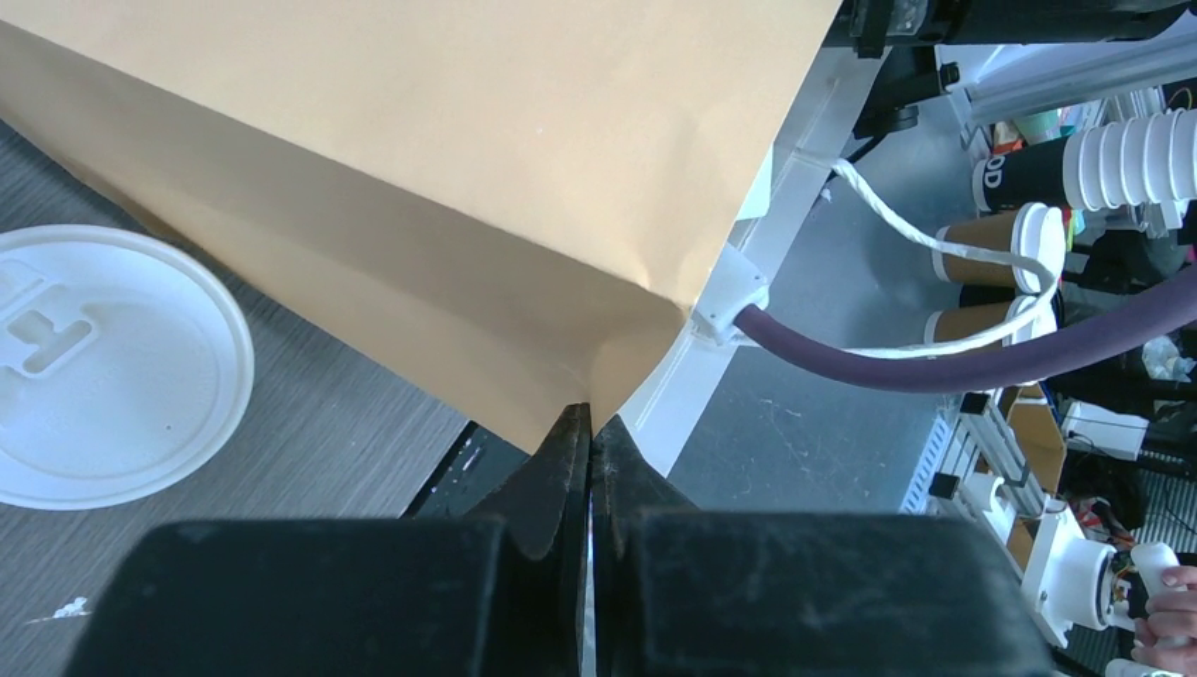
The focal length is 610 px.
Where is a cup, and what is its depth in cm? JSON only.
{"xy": [1024, 232], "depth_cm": 59.6}
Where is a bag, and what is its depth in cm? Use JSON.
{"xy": [459, 168], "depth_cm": 11.4}
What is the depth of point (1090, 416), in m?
2.930
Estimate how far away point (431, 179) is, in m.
0.115
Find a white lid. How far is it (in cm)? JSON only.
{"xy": [126, 349], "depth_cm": 18.8}
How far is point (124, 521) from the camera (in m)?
0.268
